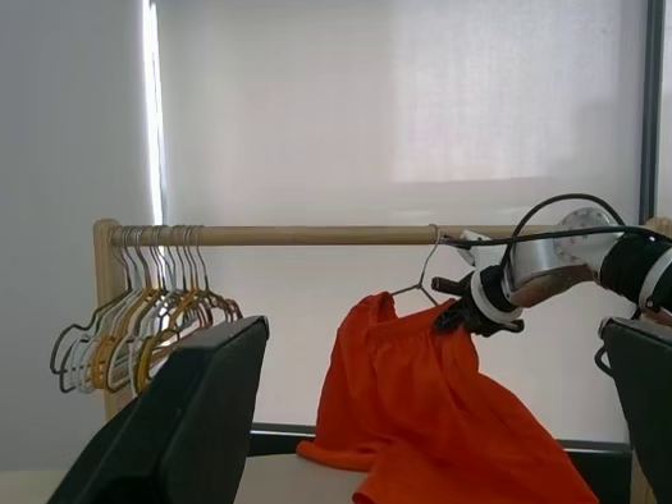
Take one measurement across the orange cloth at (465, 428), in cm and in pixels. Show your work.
True size ≈ 34.3 cm
Edges: (324, 383), (571, 463)
Size in the image = √((571 − 324)² + (463 − 383)²) = 260 px
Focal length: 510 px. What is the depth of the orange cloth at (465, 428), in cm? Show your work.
Depth = focal length × true size ÷ size in the image = 510 × 34.3 ÷ 260 = 67.3 cm
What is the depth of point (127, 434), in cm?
6.5
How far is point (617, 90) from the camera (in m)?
0.959
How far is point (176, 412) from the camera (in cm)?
6.7
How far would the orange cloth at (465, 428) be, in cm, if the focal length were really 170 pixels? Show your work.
Depth = focal length × true size ÷ size in the image = 170 × 34.3 ÷ 260 = 22.4 cm
